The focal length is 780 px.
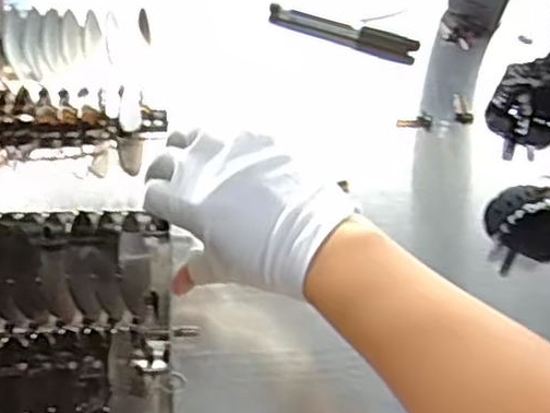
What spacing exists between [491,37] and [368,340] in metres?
0.474

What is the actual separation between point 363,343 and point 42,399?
0.144 meters

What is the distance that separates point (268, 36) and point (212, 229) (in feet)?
1.203

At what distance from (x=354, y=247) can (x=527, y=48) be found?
0.427 metres

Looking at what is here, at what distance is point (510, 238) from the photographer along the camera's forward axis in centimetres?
55.6

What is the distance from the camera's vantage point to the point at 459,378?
321 mm

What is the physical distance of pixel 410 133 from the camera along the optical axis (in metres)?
0.813

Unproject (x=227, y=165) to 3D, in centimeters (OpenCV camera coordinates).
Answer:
(-2.6, -2.3, 43.0)

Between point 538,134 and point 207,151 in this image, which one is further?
point 538,134

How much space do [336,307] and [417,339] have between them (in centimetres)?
4.9

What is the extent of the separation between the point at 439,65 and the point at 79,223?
47.7cm

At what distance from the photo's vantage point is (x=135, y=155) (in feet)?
1.514

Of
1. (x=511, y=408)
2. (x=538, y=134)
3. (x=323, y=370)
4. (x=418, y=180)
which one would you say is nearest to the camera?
(x=511, y=408)

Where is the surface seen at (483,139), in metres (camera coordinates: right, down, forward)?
(0.201, -0.065, 0.770)

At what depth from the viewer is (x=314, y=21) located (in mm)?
677

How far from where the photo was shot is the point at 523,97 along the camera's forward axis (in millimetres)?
637

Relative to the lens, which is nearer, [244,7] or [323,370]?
[323,370]

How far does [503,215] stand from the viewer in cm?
56.3

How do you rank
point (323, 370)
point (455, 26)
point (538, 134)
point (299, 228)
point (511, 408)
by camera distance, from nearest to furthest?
point (511, 408) < point (299, 228) < point (323, 370) < point (538, 134) < point (455, 26)

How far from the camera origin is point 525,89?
2.107ft

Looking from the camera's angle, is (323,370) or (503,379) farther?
(323,370)

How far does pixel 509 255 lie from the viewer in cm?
54.7

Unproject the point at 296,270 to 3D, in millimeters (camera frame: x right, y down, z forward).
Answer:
(11, 33, 405)
